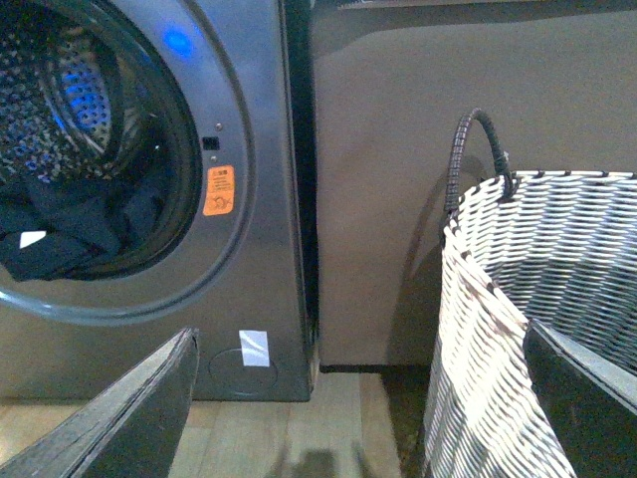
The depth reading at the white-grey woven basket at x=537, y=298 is 48 centimeters.
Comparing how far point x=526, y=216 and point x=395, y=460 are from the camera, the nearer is point x=526, y=216.
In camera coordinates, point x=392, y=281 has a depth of 46 centimeters.
